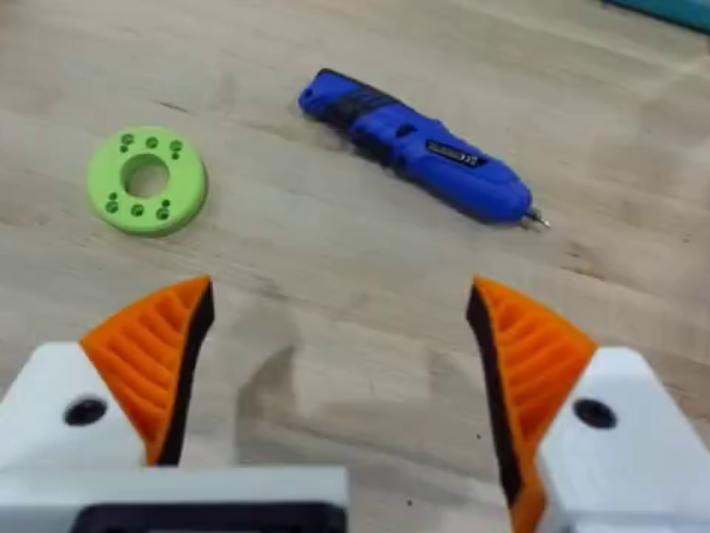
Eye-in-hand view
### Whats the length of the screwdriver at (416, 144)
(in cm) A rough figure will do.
23 cm

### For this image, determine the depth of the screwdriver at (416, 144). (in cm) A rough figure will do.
43 cm

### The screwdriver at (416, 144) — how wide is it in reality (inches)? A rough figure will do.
2 in

